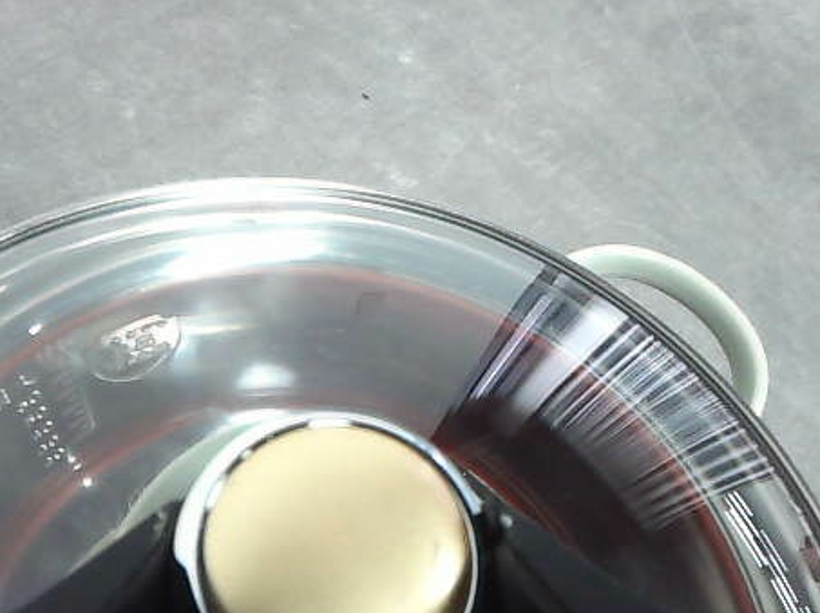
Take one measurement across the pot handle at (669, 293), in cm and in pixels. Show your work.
Physical size ≈ 5.8 cm
Edges: (612, 244), (768, 376)
Size in pixels = √((768 - 612)² + (376 - 244)²) = 204 px
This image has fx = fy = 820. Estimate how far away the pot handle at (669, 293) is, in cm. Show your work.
Depth = focal length × physical size / size in pixels = 820 × 5.8 / 204 = 23.3 cm
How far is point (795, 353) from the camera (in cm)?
38.2
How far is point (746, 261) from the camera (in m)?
0.407
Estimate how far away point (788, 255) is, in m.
0.411
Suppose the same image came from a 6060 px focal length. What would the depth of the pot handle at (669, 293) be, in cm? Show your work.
Depth = focal length × physical size / size in pixels = 6060 × 5.8 / 204 = 172.3 cm
